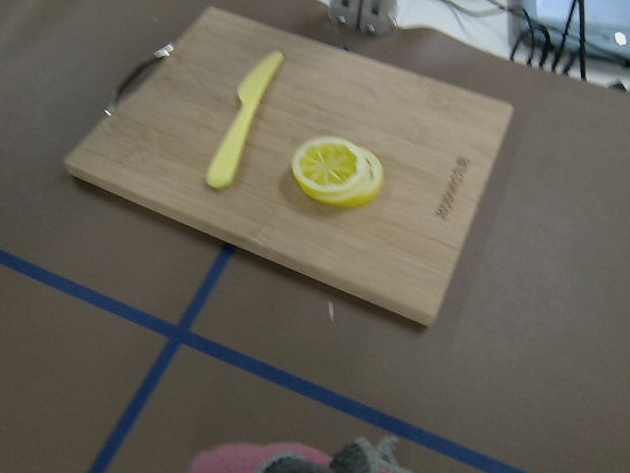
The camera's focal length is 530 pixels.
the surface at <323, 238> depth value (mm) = 412
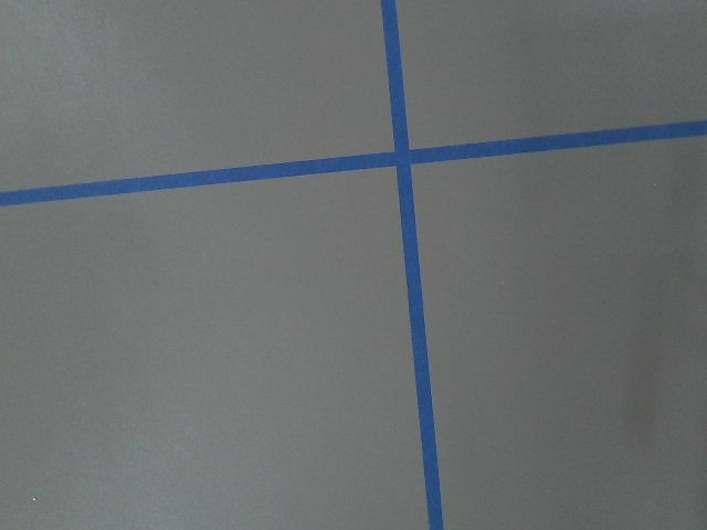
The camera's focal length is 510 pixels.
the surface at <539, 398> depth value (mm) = 350
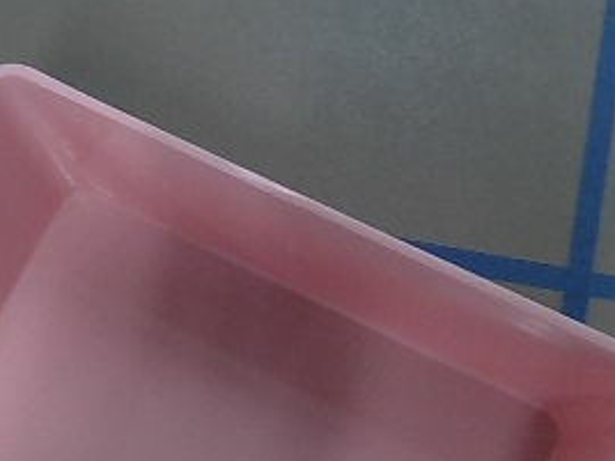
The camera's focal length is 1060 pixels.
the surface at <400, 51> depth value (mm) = 461
